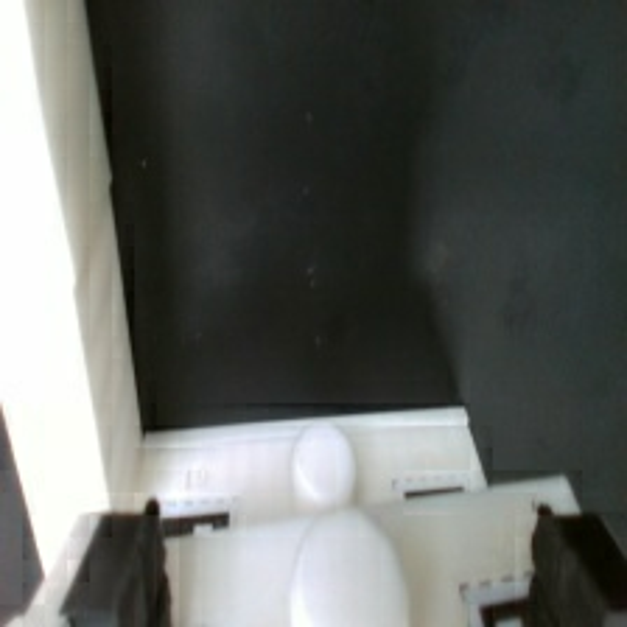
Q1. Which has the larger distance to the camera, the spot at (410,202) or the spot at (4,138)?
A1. the spot at (410,202)

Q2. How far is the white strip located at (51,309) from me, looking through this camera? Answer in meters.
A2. approx. 0.098 m

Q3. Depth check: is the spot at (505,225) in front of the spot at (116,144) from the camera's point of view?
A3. no

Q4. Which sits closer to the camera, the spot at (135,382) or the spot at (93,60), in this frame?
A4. the spot at (93,60)

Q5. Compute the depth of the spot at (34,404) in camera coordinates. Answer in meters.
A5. approx. 0.105 m

